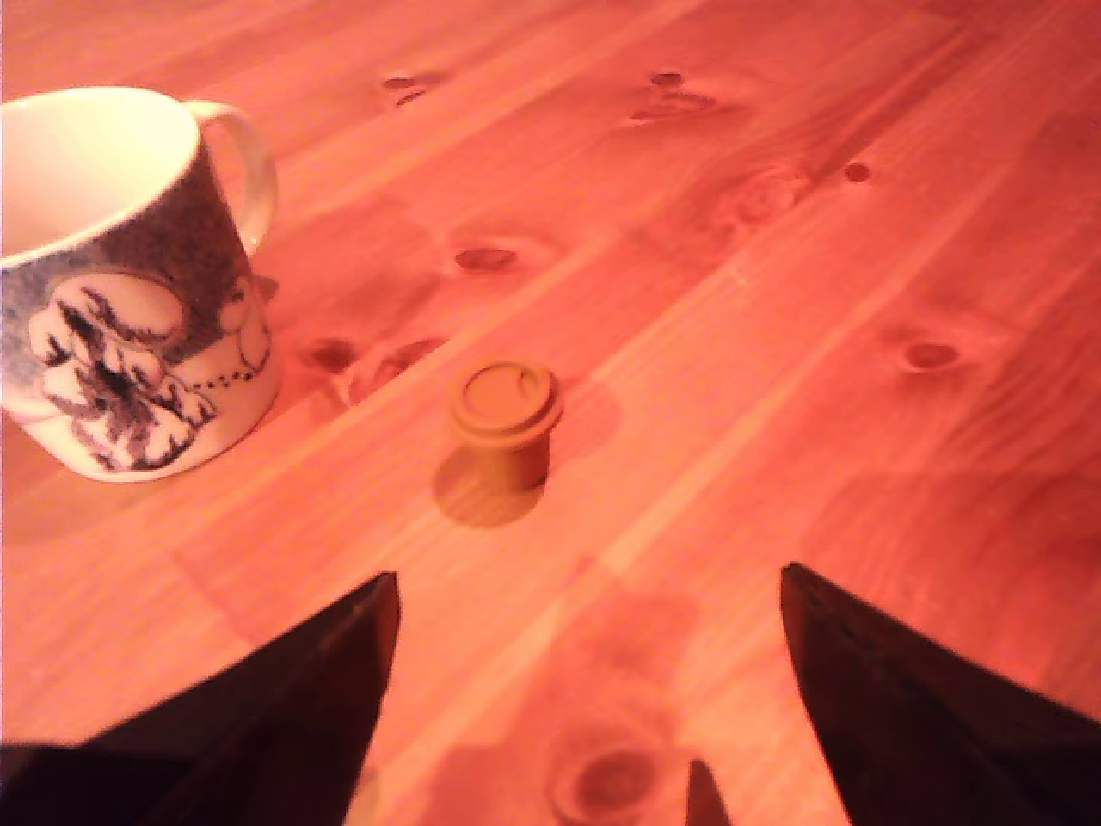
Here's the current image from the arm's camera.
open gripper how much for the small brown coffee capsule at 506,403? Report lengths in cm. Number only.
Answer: 2.6
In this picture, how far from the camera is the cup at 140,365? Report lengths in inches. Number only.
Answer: 7.7
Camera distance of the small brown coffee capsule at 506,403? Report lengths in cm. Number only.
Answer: 19.4
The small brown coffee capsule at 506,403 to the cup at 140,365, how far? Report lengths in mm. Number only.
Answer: 92
